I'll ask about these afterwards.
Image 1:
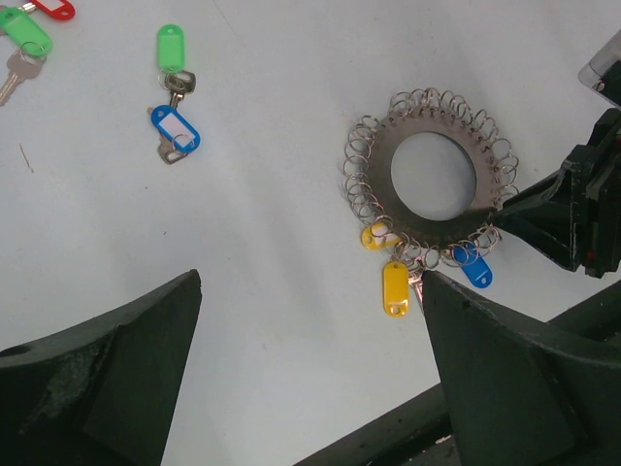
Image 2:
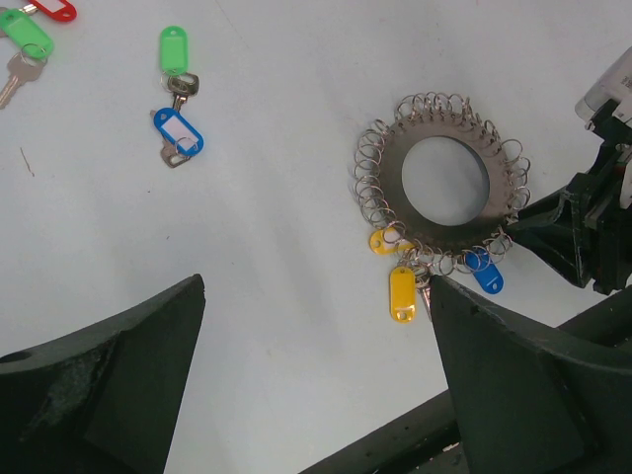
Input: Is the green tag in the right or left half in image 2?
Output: left
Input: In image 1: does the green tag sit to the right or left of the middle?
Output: left
